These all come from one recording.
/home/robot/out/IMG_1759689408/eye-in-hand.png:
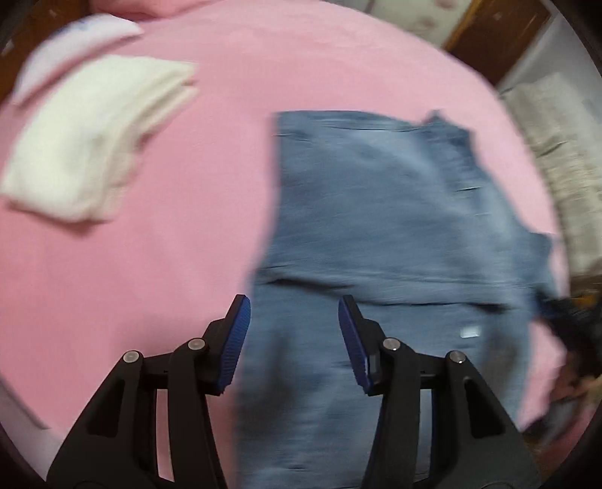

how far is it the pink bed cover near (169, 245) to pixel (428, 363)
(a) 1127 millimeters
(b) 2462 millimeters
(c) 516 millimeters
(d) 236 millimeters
d
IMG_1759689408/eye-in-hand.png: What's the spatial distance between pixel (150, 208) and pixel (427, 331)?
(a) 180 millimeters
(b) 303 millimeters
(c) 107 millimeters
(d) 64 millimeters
b
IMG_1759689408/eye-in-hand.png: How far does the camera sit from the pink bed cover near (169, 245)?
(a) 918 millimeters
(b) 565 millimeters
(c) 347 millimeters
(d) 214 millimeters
d
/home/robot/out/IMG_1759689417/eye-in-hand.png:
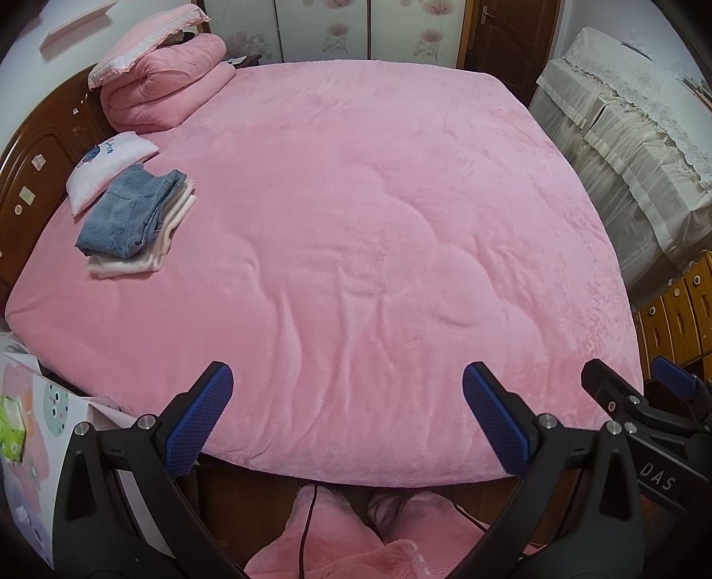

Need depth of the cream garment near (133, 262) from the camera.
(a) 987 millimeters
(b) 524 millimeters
b
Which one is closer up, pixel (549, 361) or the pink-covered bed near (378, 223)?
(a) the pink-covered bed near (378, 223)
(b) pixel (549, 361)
b
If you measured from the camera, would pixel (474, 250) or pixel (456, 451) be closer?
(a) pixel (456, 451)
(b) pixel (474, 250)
a
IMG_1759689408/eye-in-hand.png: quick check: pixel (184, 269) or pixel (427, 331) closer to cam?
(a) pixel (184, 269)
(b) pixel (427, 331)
b
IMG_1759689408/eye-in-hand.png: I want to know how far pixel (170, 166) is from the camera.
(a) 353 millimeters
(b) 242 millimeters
b
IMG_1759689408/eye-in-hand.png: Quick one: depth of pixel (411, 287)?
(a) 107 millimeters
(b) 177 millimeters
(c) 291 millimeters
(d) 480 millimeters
b
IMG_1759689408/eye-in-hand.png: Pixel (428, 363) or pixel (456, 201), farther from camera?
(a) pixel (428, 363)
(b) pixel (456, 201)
b
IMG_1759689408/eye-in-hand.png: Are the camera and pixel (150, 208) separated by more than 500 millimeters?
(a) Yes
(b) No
b
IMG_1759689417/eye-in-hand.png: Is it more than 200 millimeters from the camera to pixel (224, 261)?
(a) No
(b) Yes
b
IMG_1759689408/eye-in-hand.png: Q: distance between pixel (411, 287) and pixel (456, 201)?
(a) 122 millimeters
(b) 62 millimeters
a
